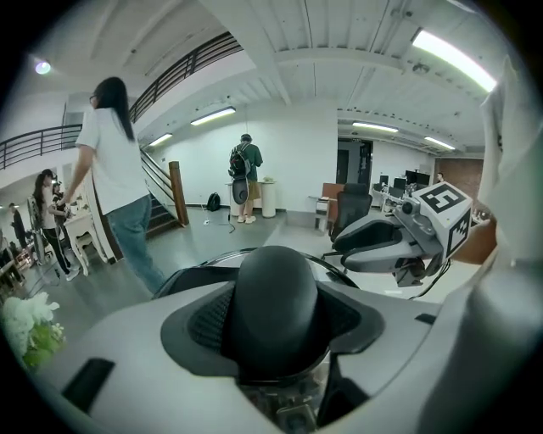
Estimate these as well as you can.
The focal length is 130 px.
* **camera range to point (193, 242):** 178 centimeters
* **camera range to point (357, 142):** 376 centimeters
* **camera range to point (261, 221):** 246 centimeters
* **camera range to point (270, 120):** 241 centimeters
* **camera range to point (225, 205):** 340 centimeters
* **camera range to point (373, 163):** 392 centimeters
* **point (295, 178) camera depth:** 269 centimeters
